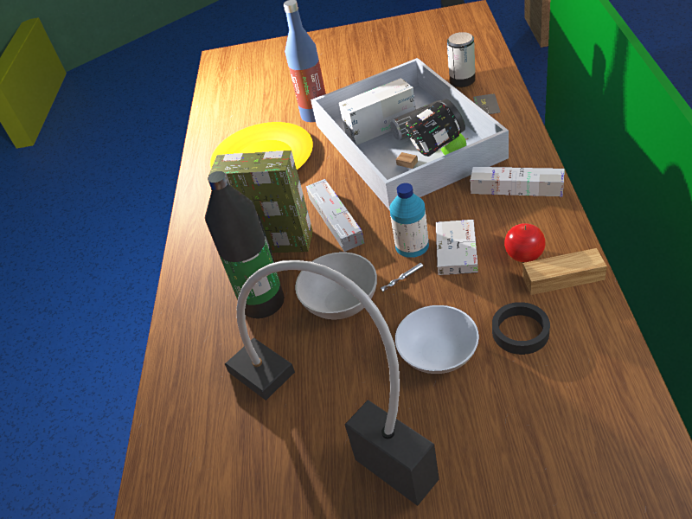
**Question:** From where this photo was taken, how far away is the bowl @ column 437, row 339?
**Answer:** Roughly 1.22 meters from the viewpoint.

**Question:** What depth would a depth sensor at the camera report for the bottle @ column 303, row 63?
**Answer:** 1.66 meters, roughly.

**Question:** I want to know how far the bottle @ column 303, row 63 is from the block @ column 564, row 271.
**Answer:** They're about 0.81 meters apart.

